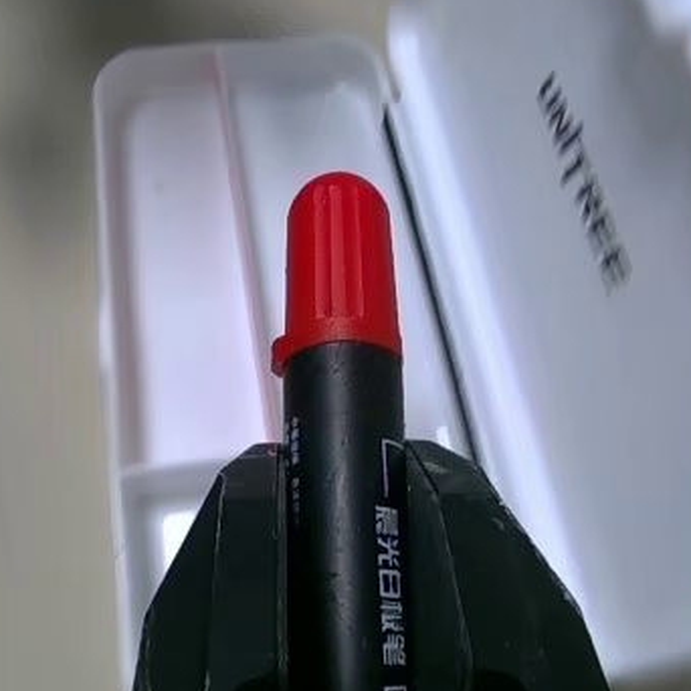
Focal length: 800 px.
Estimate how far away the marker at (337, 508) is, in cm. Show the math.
True size ≈ 1.6 cm
Endpoints: (285, 511), (404, 506)
Apparent size = √((404 − 285)² + (511 − 506)²) = 119 px
Depth = focal length × true size / apparent size = 800 × 1.6 / 119 = 10.8 cm
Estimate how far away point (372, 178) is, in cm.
22.7
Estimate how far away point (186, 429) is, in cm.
19.8
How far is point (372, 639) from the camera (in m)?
0.096
